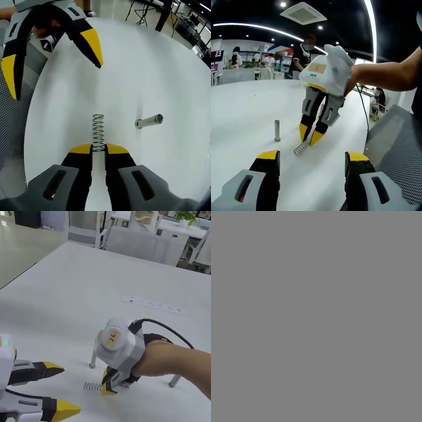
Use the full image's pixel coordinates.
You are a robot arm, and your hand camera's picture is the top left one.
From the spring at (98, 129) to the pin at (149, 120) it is eight centimetres.
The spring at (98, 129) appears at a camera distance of fourteen centimetres.
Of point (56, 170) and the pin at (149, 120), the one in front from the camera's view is point (56, 170).
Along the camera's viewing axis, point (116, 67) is eighteen centimetres out.
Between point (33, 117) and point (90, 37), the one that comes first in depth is point (90, 37).
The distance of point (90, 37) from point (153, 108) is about sixteen centimetres.
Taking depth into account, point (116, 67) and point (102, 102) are eight centimetres apart.
